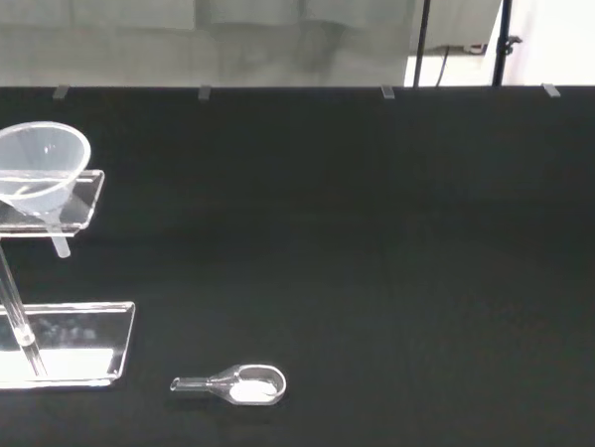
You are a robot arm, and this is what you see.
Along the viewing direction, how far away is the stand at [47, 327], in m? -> 0.620 m from the camera.
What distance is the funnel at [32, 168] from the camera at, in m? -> I'd say 0.503 m.
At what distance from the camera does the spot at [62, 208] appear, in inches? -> Maybe 18.9 in.
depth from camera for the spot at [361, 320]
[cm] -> Around 63.9 cm.
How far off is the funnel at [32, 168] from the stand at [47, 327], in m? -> About 0.194 m.
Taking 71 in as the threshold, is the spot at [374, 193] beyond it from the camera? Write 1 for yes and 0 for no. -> 0
